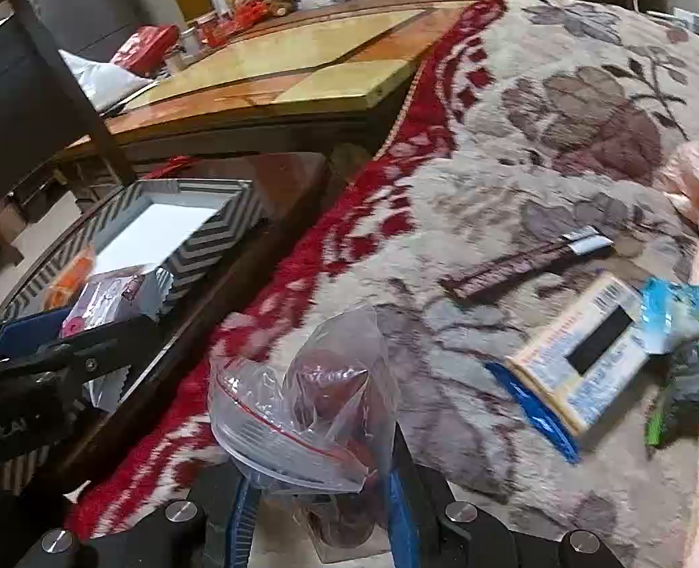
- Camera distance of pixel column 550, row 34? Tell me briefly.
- Roughly 15.2 inches from the viewpoint.
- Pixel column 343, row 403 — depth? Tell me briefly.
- Maybe 4.3 inches.
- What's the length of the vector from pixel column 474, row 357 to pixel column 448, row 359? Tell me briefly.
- Somewhere around 0.6 inches.
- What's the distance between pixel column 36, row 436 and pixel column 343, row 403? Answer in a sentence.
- It comes to 3.5 inches.
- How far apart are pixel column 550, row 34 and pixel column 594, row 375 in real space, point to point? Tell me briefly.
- Somewhere around 16.2 inches.
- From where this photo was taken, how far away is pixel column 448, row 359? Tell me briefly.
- Looks like 9.0 inches.
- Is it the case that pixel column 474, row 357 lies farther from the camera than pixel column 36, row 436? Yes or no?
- Yes.
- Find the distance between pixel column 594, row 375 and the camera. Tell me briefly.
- Approximately 7.2 inches.
